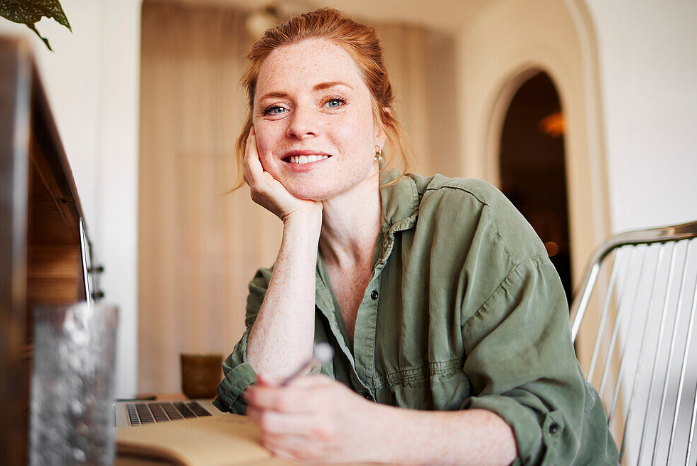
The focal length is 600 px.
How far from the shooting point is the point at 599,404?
0.87 metres

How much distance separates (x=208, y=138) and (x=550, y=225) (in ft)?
10.6

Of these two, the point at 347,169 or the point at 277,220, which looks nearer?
the point at 347,169

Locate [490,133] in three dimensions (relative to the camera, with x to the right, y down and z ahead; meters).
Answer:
(0.95, -0.66, 4.03)

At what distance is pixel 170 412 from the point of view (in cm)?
105

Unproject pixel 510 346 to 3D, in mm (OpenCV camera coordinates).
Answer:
(190, 133, 706)

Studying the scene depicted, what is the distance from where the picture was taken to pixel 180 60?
3803 mm

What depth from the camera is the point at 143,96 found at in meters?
3.66

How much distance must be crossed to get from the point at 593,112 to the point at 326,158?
2141 mm

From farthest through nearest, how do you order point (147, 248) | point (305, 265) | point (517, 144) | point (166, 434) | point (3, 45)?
point (517, 144)
point (147, 248)
point (305, 265)
point (166, 434)
point (3, 45)

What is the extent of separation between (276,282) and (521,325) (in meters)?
0.42

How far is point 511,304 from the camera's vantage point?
0.77 meters

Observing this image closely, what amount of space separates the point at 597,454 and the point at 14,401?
0.75 metres

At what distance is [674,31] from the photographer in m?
2.80

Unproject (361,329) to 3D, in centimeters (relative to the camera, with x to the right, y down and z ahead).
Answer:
(2, 16, 100)

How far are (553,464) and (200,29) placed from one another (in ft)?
12.4

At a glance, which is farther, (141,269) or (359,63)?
(141,269)

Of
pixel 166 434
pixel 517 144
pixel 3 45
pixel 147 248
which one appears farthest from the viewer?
pixel 517 144

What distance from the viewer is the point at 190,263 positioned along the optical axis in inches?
143

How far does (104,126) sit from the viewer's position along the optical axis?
209 cm

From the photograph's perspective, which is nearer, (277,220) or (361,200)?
(361,200)

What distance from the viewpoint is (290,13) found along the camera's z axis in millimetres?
3947

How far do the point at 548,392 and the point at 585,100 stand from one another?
2479 mm
